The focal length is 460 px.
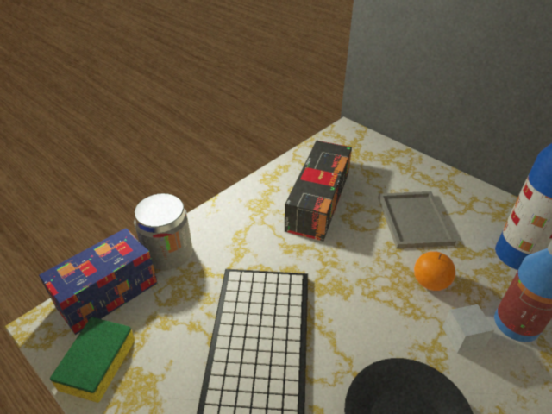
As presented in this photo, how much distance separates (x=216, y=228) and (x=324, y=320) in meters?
0.256

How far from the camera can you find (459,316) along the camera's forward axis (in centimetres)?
62.8

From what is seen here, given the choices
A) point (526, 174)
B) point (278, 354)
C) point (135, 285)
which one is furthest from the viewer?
point (526, 174)

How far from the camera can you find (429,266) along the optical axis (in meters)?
0.681

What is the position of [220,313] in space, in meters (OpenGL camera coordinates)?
(-0.079, -0.152, -0.662)

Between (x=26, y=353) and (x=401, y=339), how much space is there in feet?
1.687

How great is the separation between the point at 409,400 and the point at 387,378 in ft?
0.117

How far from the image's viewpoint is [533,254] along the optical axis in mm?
596

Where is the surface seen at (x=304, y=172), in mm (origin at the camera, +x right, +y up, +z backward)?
(51, 62, -821)

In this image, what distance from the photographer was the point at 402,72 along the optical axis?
92.3 cm

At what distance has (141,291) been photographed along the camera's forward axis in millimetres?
703

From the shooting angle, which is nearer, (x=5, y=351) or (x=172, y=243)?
(x=172, y=243)

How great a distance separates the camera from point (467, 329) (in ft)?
2.007

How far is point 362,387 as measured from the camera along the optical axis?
1.904 ft

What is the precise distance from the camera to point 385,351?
0.635 metres

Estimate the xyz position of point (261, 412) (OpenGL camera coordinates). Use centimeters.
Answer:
(-1.7, -24.6, -55.5)

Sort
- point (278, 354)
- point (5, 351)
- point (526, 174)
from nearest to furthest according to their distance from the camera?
1. point (278, 354)
2. point (526, 174)
3. point (5, 351)

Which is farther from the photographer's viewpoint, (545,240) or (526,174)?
(526,174)

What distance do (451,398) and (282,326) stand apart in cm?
23.0

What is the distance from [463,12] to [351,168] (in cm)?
33.7

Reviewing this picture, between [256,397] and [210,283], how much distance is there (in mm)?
205

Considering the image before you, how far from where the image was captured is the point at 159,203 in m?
0.709

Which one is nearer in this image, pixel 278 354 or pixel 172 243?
pixel 278 354
